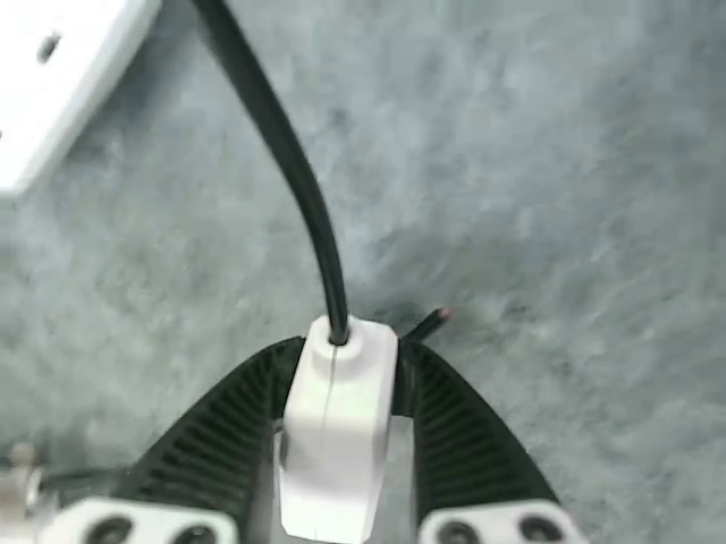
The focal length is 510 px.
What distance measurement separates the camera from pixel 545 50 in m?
0.114

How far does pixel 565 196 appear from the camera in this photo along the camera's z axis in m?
0.126

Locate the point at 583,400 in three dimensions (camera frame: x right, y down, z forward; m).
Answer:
(0.061, 0.037, 0.149)

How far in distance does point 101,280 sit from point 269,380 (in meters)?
0.061

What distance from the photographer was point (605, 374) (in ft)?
0.478

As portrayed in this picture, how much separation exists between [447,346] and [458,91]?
6.7cm

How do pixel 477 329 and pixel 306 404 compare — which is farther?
pixel 477 329

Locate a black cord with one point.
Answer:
(278, 146)

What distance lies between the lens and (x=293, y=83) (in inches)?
4.63

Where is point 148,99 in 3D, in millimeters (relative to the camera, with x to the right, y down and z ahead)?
(-53, -40, 120)

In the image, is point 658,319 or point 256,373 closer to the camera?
point 256,373

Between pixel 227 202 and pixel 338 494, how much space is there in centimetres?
7.4

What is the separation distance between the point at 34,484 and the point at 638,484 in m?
0.193

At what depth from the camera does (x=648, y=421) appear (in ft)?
0.498

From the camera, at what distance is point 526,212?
12.8 cm

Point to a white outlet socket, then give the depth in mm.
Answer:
[56,79], 106 mm

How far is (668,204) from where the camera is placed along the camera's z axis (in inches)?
5.00

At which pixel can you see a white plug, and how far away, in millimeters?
(336,436), 103 millimeters

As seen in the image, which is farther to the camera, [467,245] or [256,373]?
[467,245]

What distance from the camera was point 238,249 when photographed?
0.133 metres
